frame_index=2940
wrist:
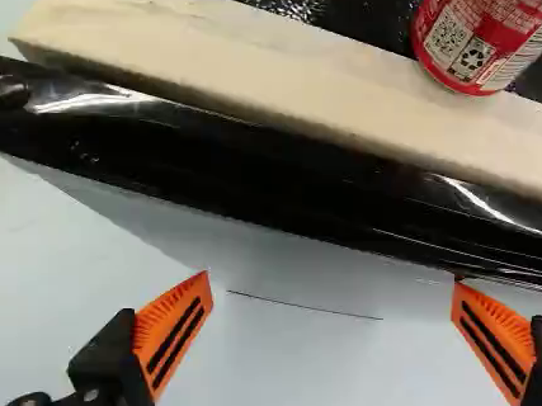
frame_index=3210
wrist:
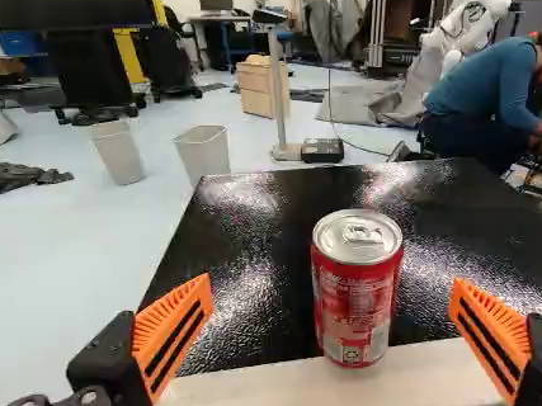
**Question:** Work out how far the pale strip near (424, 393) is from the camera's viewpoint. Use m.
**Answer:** About 0.185 m.

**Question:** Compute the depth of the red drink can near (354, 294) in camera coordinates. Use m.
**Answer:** About 0.182 m.

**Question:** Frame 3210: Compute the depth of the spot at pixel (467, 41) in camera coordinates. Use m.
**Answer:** About 1.719 m.

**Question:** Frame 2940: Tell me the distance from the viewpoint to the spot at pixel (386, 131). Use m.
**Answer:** About 0.132 m.

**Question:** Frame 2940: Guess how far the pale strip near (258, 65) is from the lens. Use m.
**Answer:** About 0.141 m.

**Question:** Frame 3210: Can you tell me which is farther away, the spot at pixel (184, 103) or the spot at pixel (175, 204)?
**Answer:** The spot at pixel (184, 103).

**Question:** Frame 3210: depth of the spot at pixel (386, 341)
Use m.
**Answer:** About 0.207 m.

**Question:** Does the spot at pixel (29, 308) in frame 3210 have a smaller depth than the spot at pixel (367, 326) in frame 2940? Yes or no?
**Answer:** No.

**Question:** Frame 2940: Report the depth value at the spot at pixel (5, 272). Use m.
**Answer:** About 0.836 m.

